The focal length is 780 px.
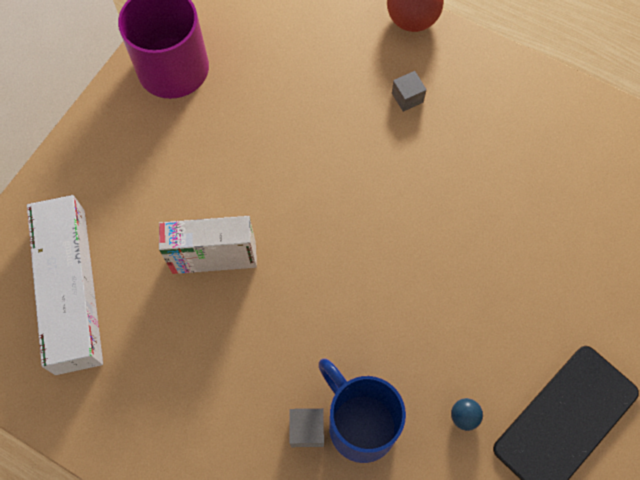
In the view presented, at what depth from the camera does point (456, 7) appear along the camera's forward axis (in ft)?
5.81

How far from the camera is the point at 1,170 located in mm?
1372

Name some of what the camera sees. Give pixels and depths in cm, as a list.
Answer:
- box (63,286): 77.3 cm

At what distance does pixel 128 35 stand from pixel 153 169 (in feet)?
0.50

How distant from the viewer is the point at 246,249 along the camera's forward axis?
771 millimetres

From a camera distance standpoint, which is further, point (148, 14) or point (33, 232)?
point (148, 14)

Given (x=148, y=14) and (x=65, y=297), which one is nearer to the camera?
(x=65, y=297)

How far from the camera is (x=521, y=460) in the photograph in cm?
74.2

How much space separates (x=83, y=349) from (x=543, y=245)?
1.593 ft

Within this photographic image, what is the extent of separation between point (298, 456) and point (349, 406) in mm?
69

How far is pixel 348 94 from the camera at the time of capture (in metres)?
0.90

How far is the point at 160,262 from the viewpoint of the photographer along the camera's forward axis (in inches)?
32.55

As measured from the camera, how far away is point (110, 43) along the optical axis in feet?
4.88

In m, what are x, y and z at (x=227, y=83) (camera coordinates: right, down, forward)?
(-0.108, -0.183, 0.907)

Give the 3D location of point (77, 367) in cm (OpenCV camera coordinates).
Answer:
(-24.2, 12.7, 77.4)

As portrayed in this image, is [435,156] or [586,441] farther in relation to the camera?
[435,156]

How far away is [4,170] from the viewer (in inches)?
54.34

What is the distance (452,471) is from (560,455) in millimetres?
104
